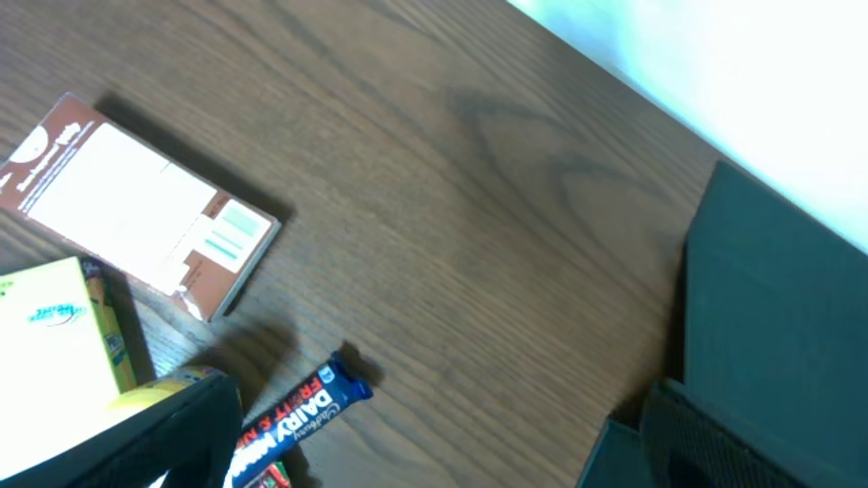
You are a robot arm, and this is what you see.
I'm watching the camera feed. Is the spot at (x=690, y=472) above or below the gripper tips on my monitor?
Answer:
Below.
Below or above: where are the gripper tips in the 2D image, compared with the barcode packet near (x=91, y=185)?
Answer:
Below.
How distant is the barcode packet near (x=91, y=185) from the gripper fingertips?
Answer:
278 millimetres.
